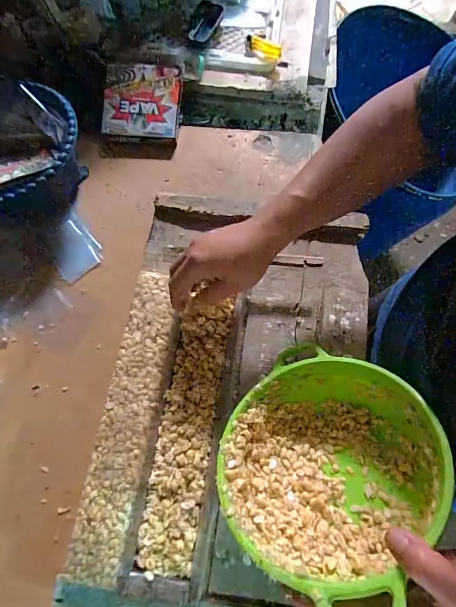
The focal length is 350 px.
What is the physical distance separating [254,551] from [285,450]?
139 mm

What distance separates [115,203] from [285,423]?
1.561ft

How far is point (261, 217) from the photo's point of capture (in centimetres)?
37.7

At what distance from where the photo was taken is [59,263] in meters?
0.59

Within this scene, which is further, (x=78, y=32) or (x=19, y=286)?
(x=78, y=32)

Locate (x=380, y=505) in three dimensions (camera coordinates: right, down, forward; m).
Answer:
(0.157, 0.206, 0.340)

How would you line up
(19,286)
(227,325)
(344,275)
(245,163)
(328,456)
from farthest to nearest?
(245,163)
(19,286)
(344,275)
(227,325)
(328,456)

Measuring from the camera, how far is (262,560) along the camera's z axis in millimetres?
275

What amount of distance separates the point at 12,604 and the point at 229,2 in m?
1.11

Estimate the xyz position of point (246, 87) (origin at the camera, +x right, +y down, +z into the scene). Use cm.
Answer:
(3.9, -42.1, 67.7)

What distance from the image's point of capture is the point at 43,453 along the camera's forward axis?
1.614ft

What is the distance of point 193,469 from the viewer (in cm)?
39.8

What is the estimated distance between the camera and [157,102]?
2.151 feet

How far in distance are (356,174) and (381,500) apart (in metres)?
0.34

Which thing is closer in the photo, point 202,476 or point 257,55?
point 202,476

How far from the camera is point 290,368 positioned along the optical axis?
39.5 cm

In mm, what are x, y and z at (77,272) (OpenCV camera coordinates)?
(-245, -51, 589)

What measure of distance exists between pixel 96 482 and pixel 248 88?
0.71 metres

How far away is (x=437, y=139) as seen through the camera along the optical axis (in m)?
0.31

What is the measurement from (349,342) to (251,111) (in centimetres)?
49.9

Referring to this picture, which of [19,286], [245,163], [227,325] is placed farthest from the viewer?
[245,163]

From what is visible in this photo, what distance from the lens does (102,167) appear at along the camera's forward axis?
658 mm

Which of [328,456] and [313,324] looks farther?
[313,324]
